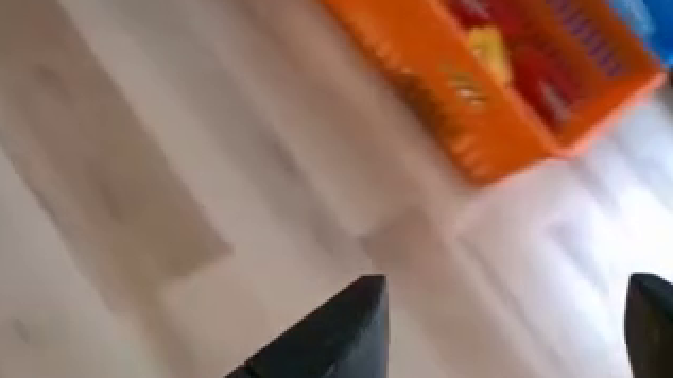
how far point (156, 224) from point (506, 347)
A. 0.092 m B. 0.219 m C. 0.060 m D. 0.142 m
D
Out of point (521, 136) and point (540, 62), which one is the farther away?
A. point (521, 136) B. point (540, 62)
B
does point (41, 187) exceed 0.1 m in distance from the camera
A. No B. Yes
B
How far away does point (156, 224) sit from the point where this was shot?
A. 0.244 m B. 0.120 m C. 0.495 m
A
